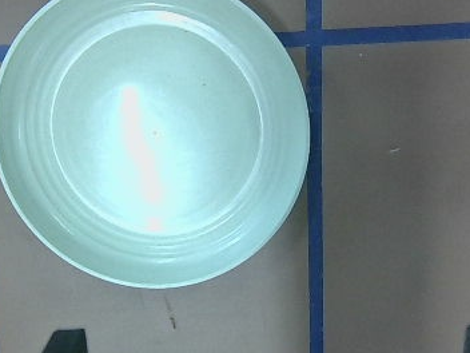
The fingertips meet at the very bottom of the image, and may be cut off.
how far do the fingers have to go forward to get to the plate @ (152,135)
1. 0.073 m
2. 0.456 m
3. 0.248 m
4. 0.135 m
3
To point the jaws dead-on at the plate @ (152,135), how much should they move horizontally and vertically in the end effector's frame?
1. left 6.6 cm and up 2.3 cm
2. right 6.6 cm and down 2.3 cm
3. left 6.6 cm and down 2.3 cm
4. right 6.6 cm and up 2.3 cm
1
